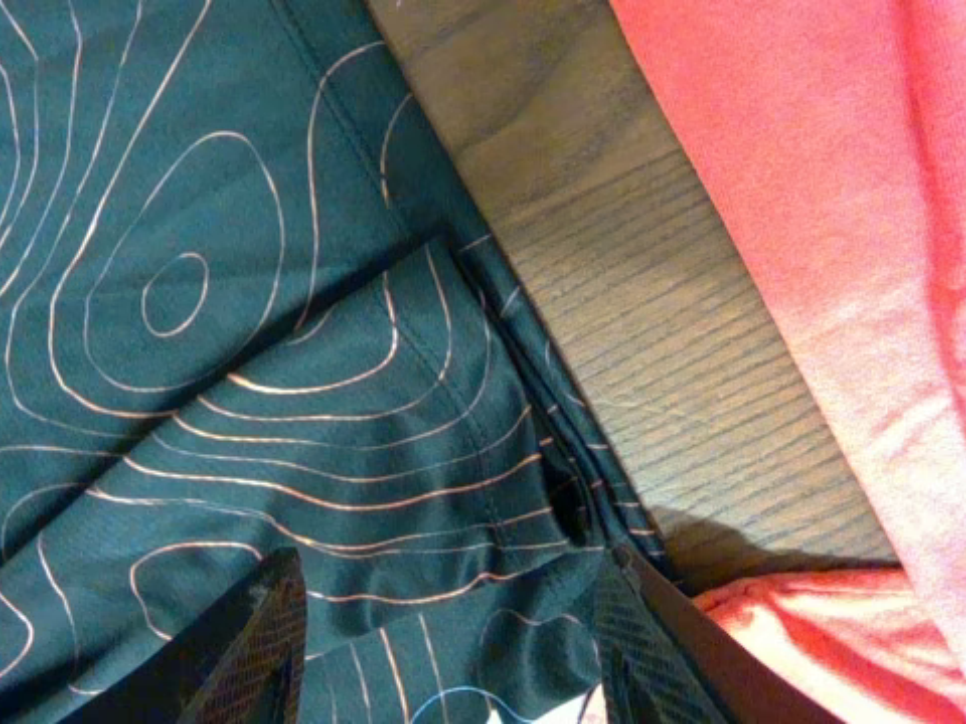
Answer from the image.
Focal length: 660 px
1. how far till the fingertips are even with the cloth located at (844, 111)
8.5 centimetres
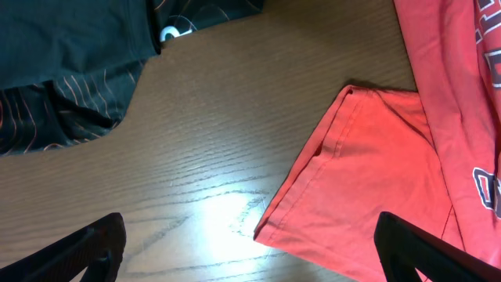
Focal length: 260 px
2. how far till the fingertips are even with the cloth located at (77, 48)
17.2 centimetres
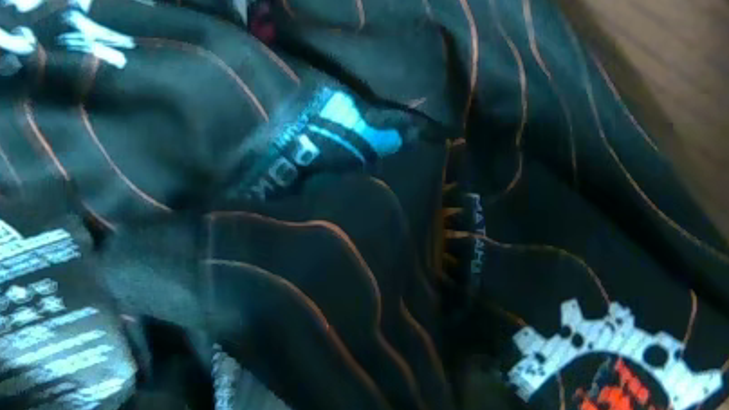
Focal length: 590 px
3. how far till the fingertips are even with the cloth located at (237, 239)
3.0 centimetres
